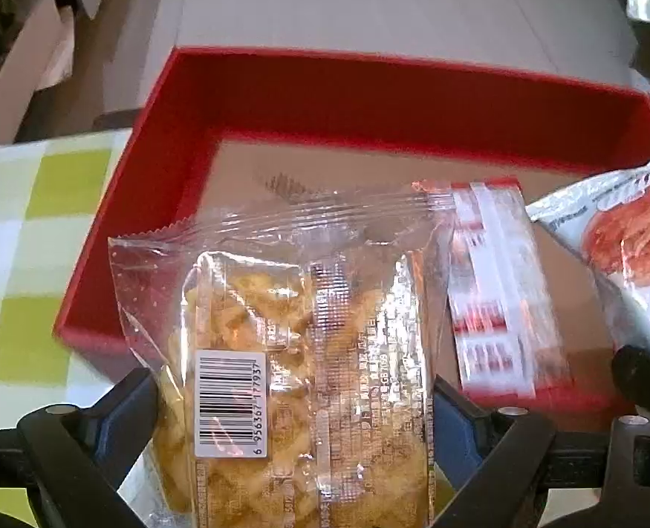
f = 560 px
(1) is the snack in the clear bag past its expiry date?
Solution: Can't tell from this photo, no expiry date is readable on the bag.
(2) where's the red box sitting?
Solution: It's on the tablecloth.
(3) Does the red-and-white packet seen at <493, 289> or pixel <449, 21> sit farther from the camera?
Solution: pixel <449, 21>
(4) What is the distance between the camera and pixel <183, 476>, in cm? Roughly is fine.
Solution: 13
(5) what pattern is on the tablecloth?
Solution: green and white checks
